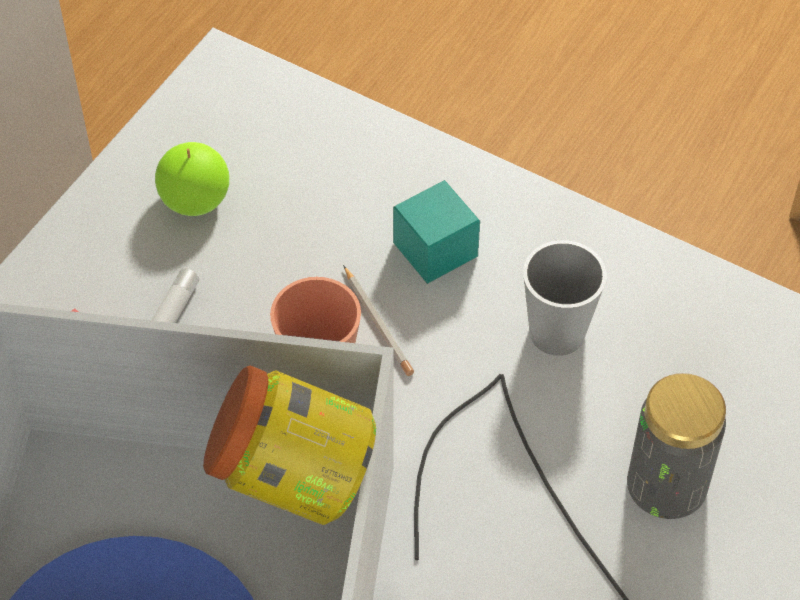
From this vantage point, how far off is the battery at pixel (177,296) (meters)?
1.53 metres.
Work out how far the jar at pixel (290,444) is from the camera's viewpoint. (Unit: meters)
1.22 metres.
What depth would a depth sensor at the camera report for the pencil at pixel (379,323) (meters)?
1.53 metres.
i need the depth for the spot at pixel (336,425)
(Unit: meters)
1.24 metres.
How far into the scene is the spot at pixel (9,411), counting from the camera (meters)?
1.41 metres.
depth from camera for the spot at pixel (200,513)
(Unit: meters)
1.43 metres.
